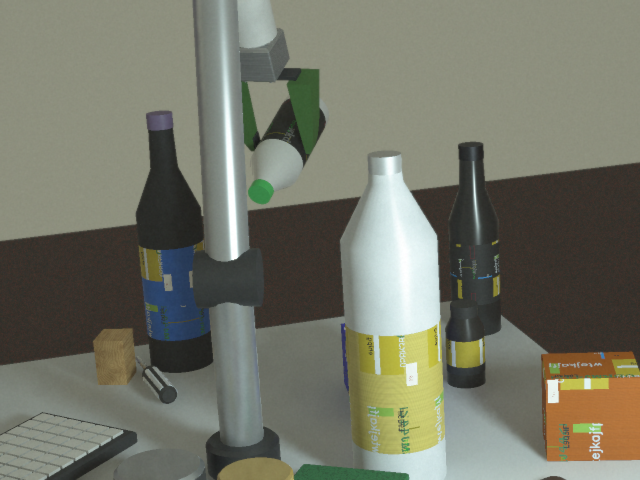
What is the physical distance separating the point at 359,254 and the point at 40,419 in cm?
44.1

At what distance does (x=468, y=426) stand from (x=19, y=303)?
364.7cm

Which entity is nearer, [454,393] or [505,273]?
[454,393]

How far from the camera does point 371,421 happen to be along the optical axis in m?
1.237

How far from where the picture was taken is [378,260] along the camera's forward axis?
1.189m

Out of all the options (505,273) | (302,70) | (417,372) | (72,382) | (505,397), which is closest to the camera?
(417,372)

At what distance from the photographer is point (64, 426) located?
55.47 inches

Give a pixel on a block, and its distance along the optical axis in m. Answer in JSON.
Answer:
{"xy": [115, 356], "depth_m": 1.548}

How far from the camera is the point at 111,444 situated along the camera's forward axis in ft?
4.470

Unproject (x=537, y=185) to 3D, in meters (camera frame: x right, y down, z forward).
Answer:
(0.966, -0.242, 6.016)

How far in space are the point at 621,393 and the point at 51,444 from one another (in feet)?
1.852

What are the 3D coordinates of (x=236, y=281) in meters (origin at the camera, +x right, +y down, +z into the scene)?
(-0.076, 0.038, 1.236)

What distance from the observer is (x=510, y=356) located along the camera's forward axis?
1.567 meters

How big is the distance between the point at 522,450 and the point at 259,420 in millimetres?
259

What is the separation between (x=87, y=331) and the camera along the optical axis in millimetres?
4481

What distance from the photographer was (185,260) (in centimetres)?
155.0

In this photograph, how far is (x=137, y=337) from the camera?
14.410 feet

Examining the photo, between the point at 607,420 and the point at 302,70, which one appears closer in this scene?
the point at 607,420
